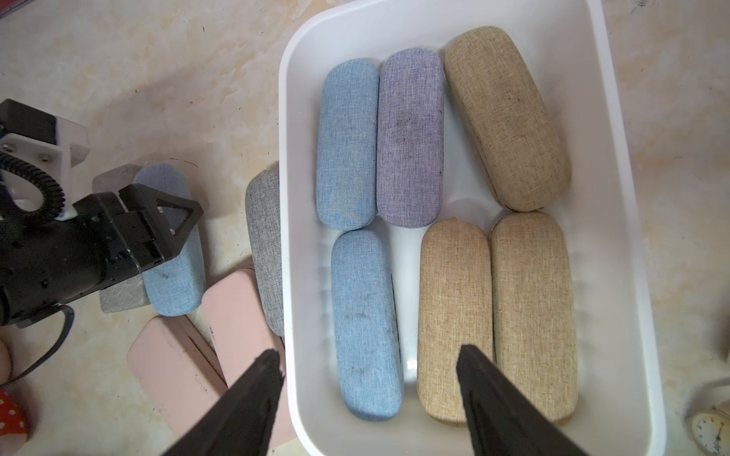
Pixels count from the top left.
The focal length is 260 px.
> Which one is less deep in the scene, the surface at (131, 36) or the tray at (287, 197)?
The tray at (287, 197).
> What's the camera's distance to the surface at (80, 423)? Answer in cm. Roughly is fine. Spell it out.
Thirty-four centimetres.
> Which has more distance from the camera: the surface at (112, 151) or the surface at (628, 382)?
The surface at (112, 151).
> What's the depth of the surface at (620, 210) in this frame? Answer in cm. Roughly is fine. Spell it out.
Seventeen centimetres.
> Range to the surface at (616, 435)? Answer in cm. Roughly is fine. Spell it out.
Seventeen centimetres.
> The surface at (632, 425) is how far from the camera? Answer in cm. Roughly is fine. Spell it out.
Seventeen centimetres.
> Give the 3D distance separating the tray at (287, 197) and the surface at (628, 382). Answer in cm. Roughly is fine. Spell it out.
Twenty-eight centimetres.
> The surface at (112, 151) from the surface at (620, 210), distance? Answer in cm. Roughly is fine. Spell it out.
Fifty-nine centimetres.
